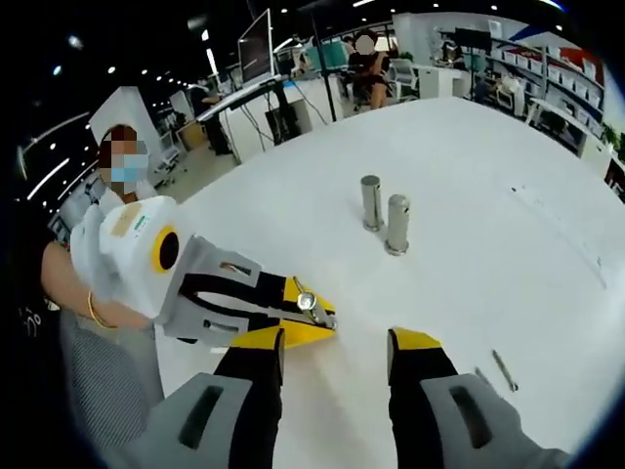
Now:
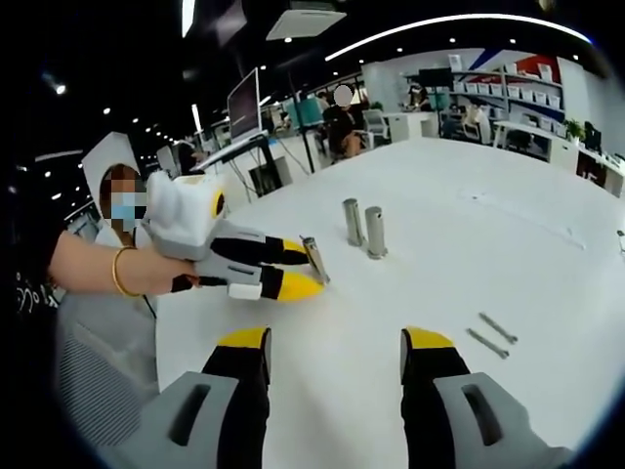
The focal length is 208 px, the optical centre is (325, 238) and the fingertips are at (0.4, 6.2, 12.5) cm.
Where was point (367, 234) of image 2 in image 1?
[388, 222]
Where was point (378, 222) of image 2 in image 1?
[403, 216]
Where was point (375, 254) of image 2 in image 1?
[394, 249]
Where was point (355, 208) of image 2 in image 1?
[377, 189]
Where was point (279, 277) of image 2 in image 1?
[282, 282]
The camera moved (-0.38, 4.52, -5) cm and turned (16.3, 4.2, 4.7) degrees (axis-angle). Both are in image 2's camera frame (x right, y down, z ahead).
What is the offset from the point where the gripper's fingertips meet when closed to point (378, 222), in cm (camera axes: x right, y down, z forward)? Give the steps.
Same point in image 1: (403, 216)
Lens distortion: small
With the camera's turn undone = (403, 216) rotated by (-16.3, -4.2, -4.7) degrees = (387, 270)
Parallax in y = 270 − 222 = 48 px
Pixels from centre = 270 − 238 = 32 px
Depth = (focal length × move down − pixels from centre × move ahead) / parallax = (208 × 4.52 − 32 × (-5)) / 48 = (940.16 − (-160)) / 48 = 1100.16 / 48 = 22.9 cm
Right of the camera ≈ 6.0 cm
Down from the camera ≈ -1.8 cm
Offset = (right, down, depth) − fingertips = (6.0, -1.8, 22.9) − (0.4, 6.2, 12.5) = (5.6, -8.0, 10.4) cm
Between the fingers? no
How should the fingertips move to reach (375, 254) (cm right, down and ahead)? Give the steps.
Same point in image 1: (394, 249)
Lens distortion: small
With the camera's turn undone = (394, 249) rotated by (-16.3, -4.2, -4.7) degrees = (384, 305)
Parallax in y = 305 − 254 = 51 px
Pixels from centre = 305 − 238 = 67 px
Depth = (focal length × move down − pixels from centre × move ahead) / parallax = (208 × 4.52 − 67 × (-5)) / 51 = (940.16 − (-335)) / 51 = 1275.16 / 51 = 25.0 cm
Right of the camera ≈ 6.2 cm
Down from the camera ≈ 2.0 cm
Offset = (right, down, depth) − fingertips = (6.2, 2.0, 25.0) − (0.4, 6.2, 12.5) = (5.8, -4.2, 12.5) cm
Between the fingers? no
